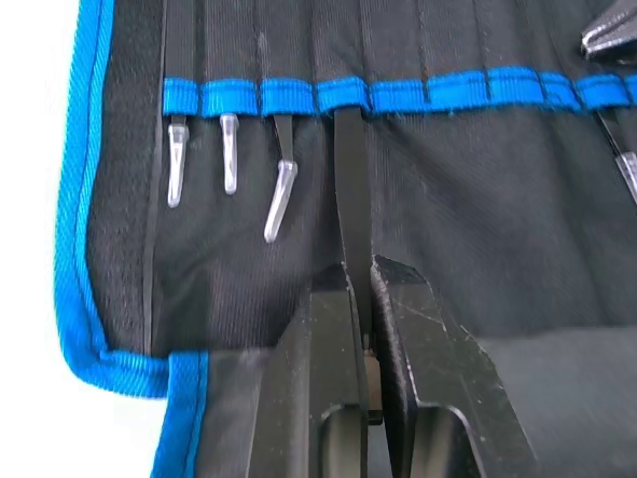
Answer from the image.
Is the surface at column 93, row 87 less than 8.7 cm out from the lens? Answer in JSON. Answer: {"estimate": false}
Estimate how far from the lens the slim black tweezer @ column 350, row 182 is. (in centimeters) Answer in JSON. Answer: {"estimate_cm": 10.5}
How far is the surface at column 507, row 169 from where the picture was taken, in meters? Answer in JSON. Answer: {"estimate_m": 0.123}
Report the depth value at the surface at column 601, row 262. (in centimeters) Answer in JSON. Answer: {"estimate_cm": 12.2}
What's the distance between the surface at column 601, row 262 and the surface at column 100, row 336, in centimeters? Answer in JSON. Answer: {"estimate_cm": 13.6}
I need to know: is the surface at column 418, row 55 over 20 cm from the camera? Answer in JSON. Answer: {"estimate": false}
